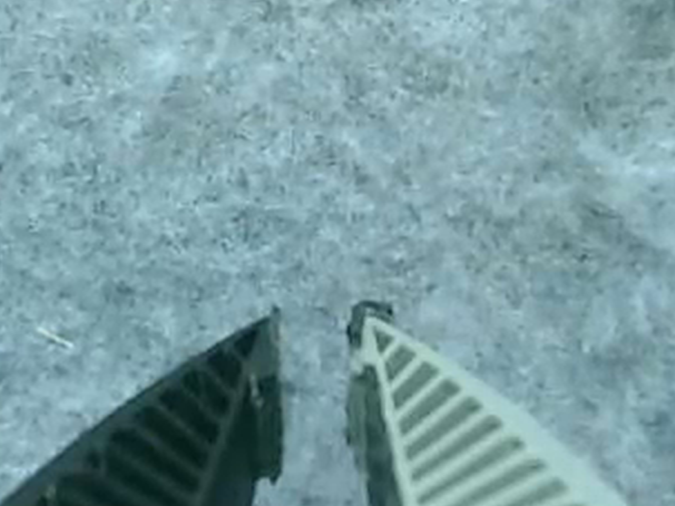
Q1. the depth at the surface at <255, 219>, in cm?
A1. 15cm or so.

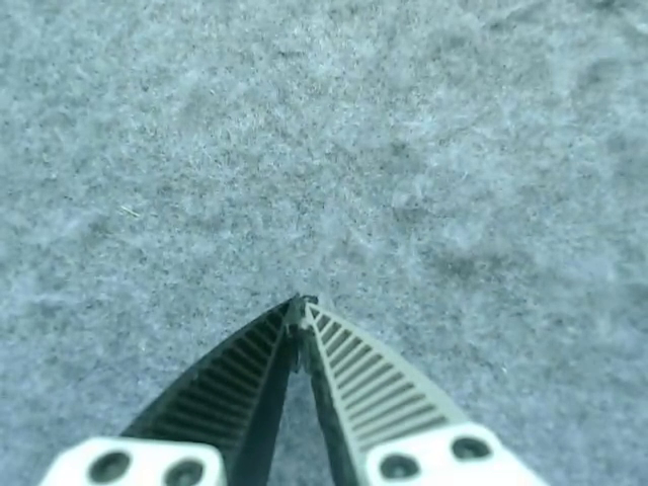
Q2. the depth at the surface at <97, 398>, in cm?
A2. 14cm or so.

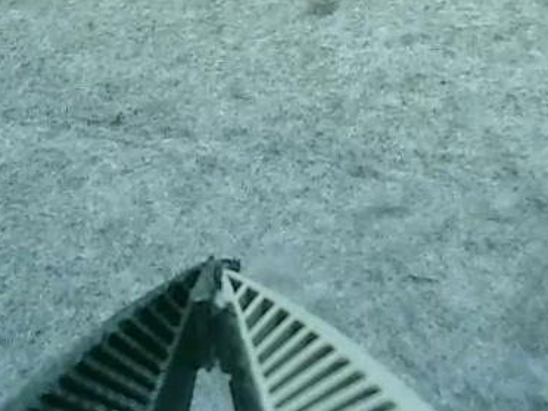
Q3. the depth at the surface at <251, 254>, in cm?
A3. 22cm or so.

